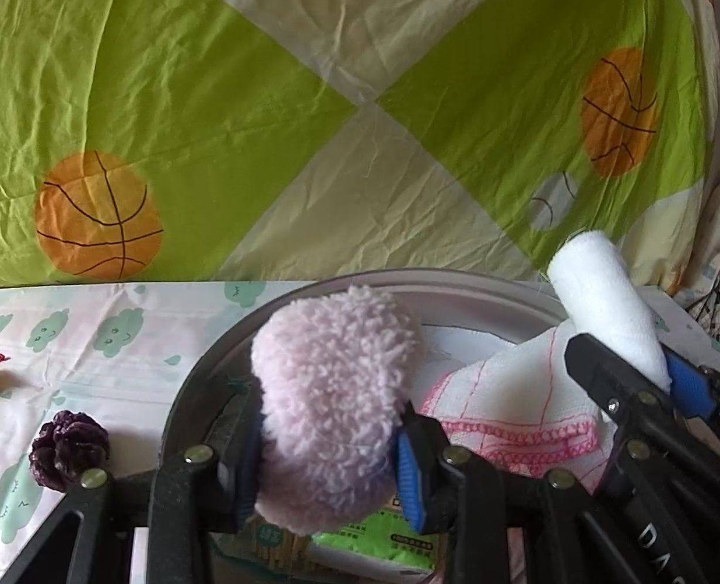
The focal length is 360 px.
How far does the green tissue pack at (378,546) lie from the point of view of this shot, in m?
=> 0.109 metres
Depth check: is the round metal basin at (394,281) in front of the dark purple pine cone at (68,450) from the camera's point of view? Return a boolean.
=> False
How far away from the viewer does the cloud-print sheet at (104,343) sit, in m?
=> 0.247 metres
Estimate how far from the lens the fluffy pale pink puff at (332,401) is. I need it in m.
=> 0.091 metres
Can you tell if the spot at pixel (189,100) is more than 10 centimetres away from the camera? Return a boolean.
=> True
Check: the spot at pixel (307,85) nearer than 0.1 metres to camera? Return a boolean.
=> False
